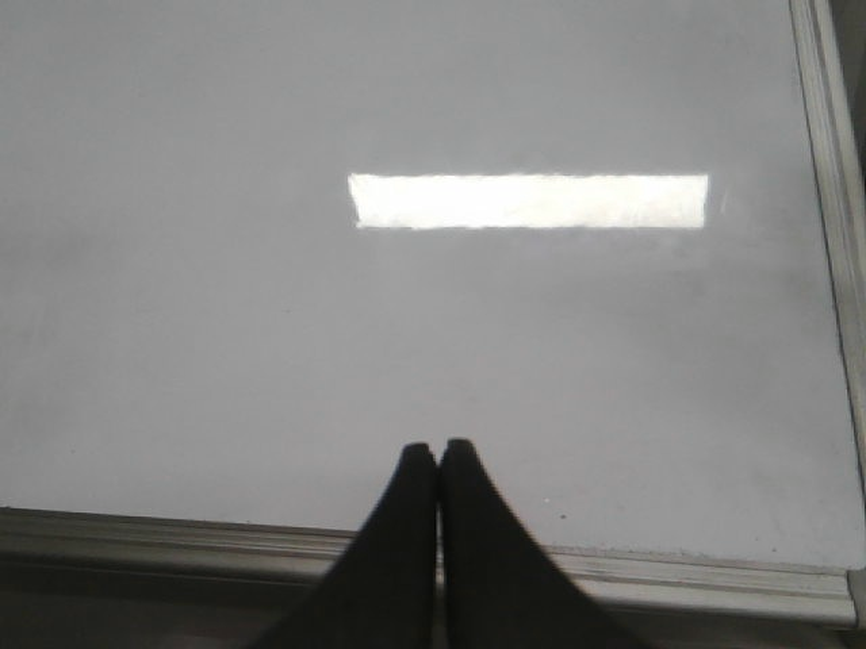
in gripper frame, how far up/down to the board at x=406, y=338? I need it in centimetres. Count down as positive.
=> 4.4
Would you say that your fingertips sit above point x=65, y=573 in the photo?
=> yes
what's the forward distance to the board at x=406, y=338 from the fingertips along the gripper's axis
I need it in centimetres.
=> 17.2
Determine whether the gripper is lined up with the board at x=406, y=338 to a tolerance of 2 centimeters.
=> no
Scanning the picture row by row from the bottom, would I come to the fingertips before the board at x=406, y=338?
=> yes
